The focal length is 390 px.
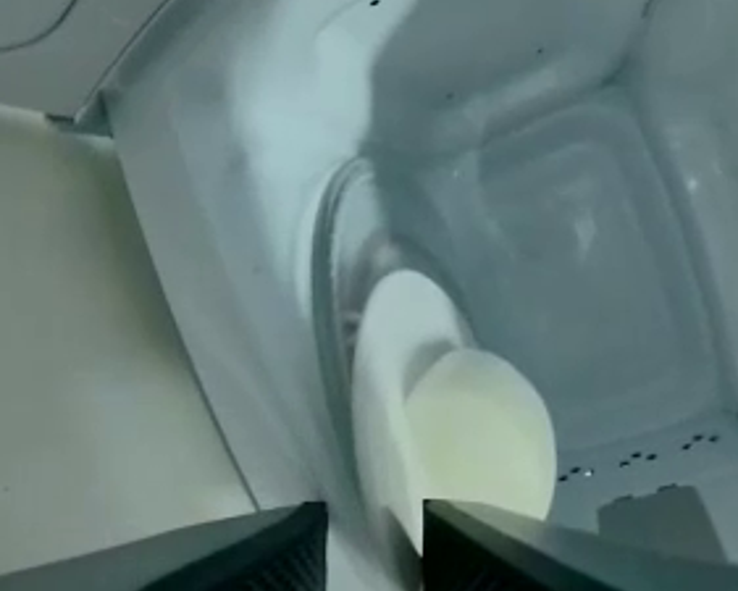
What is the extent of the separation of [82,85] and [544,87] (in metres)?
0.276

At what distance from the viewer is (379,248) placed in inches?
7.01

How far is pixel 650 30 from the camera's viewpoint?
174mm

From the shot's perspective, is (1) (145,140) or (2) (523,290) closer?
(1) (145,140)

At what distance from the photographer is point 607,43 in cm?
20.2

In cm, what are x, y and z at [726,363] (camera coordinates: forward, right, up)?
(23.7, 27.4, -5.0)

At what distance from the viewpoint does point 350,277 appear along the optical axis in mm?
142

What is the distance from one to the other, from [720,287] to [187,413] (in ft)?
1.091

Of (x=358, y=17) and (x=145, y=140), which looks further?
(x=358, y=17)

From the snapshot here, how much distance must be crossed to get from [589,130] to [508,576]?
1.039 ft

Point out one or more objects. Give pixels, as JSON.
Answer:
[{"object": "plate", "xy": [395, 366]}]

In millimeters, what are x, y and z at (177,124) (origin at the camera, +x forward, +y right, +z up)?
(102, -54, 49)

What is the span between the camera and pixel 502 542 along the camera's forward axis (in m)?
0.069

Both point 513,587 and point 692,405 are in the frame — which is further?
point 692,405

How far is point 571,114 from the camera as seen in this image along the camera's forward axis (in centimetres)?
27.4

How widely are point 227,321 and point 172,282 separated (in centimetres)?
2.2

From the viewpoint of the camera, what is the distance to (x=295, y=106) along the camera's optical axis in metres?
0.144

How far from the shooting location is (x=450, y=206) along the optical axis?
32.8 centimetres
